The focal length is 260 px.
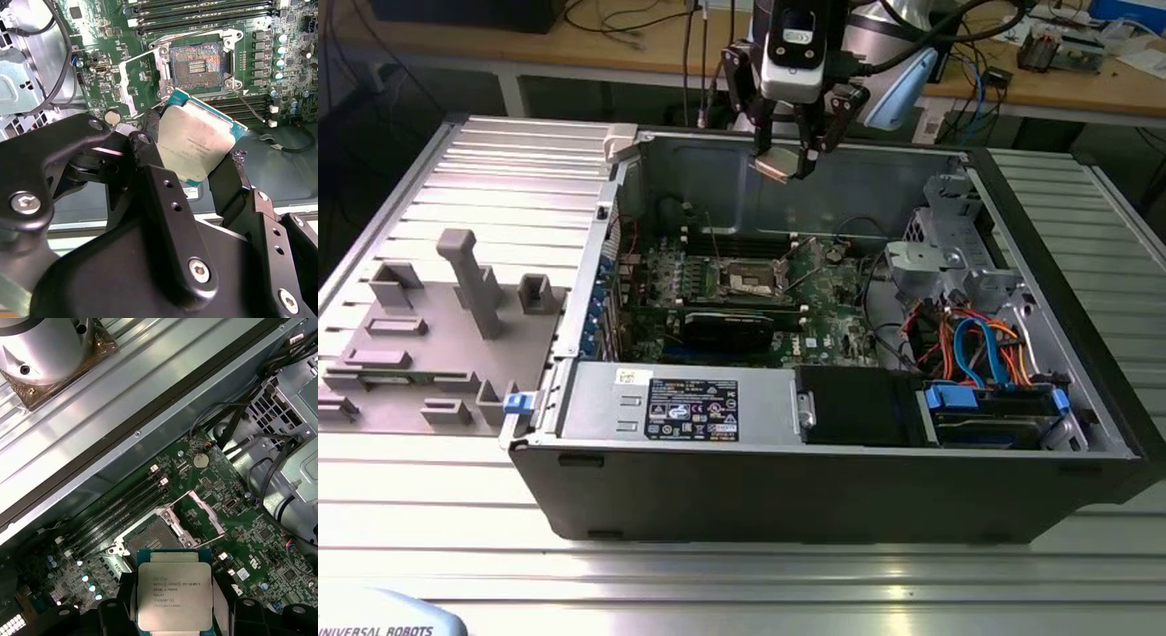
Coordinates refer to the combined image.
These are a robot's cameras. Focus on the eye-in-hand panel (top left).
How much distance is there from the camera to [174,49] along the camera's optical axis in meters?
0.286

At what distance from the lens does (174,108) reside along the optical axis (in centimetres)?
13.9

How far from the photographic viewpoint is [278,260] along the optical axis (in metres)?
0.078

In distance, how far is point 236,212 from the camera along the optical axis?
11.7cm

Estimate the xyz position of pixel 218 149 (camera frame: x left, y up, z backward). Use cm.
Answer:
(-3.3, 0.5, -14.4)

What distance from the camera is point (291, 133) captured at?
1.053ft

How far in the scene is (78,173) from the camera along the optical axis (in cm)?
10.7

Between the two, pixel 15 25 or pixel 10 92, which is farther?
pixel 15 25

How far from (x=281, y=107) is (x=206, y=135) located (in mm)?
226

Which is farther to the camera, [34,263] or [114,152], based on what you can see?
[114,152]

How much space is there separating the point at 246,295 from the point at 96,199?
22.4cm

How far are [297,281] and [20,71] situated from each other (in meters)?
0.254

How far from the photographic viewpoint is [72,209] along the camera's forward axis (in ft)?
0.874

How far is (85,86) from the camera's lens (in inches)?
12.76

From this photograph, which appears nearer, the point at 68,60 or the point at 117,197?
the point at 117,197

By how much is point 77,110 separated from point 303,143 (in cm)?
29.2

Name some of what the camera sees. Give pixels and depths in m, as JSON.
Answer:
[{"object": "cpu cover", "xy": [136, 83], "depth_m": 0.316}]

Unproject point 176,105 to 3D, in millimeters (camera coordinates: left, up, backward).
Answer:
(-10, 29, -140)
